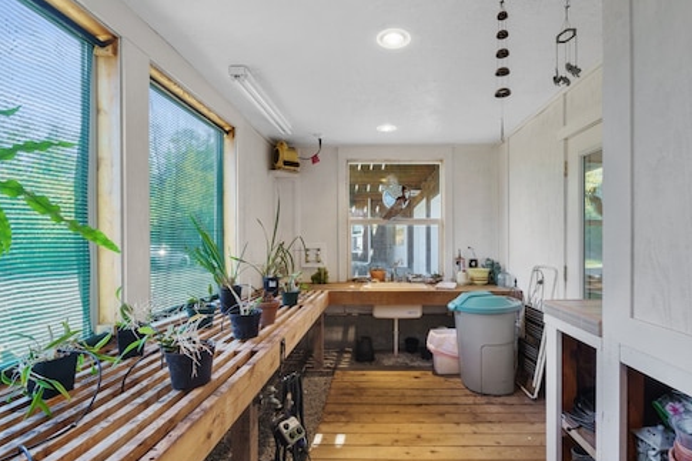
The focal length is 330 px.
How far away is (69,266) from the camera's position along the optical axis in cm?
152

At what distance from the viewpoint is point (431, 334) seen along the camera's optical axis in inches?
131

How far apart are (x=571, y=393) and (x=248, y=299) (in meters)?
2.07

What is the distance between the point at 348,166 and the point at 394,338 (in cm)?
217

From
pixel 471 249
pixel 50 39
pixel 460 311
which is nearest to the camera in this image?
pixel 50 39

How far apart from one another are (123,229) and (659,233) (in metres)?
2.02

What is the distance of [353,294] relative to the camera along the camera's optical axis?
3581mm

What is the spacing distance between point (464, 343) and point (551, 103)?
2.16 meters

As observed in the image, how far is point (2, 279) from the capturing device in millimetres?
1270

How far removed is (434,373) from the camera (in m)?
3.22

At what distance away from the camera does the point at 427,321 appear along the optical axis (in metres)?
4.03

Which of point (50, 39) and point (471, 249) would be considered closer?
point (50, 39)

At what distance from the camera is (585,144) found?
2.20 metres

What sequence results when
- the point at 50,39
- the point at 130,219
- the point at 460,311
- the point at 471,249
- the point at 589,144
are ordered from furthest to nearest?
the point at 471,249
the point at 460,311
the point at 589,144
the point at 130,219
the point at 50,39

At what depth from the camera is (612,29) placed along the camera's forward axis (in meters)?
0.92

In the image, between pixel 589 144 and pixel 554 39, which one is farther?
pixel 589 144

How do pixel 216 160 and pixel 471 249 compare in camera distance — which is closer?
pixel 216 160

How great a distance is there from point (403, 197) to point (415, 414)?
246 centimetres

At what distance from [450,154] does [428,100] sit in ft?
4.66

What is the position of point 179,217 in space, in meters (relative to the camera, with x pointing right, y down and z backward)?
(-1.06, -0.08, -2.29)

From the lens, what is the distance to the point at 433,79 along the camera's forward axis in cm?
234

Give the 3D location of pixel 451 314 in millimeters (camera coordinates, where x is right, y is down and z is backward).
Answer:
(1328, 1039, -3987)

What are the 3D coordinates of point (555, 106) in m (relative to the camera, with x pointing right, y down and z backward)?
(1.73, -1.01, -2.60)
